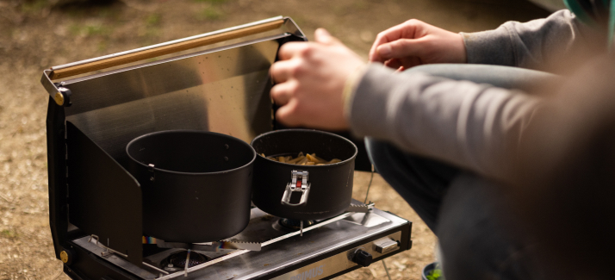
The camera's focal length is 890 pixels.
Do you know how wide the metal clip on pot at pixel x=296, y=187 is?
That'd be about 4 cm.
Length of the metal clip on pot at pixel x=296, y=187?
That's around 6 cm.
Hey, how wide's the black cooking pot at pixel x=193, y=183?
I'd put it at 20 cm.
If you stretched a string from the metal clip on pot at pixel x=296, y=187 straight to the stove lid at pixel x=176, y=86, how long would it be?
Close to 29 cm.
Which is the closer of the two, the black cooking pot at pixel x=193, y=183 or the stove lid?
The black cooking pot, I think.
